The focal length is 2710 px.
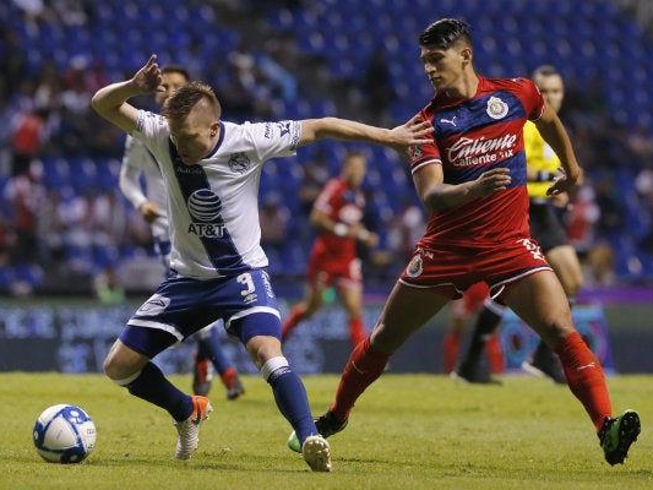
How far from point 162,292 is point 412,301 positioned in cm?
172

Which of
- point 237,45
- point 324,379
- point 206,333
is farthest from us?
point 237,45

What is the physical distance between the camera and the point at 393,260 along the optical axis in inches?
1621

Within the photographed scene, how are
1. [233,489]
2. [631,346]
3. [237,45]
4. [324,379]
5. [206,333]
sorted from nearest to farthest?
1. [233,489]
2. [206,333]
3. [324,379]
4. [631,346]
5. [237,45]

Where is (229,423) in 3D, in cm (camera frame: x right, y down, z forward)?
(-73, 134, 2046)

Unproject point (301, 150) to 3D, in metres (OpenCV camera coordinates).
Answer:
(-0.42, -1.63, 46.44)

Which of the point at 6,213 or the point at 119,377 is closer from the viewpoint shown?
the point at 119,377

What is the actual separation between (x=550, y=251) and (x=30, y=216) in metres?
15.4

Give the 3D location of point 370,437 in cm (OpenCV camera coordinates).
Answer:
(31, 135, 1897)

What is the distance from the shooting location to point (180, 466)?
50.2 ft

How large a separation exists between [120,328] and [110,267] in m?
2.95

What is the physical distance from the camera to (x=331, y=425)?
17281 mm

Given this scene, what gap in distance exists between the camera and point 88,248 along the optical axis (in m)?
38.3

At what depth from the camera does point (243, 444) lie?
1792 centimetres

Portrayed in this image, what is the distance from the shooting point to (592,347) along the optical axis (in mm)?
35888

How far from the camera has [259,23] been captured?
52414 mm

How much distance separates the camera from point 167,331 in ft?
50.0

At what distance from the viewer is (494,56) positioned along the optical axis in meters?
53.9

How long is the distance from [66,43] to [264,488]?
1304 inches

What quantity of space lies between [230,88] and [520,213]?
29542 mm

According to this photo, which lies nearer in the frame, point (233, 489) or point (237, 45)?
point (233, 489)

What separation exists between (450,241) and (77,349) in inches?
656

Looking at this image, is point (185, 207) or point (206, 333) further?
point (206, 333)
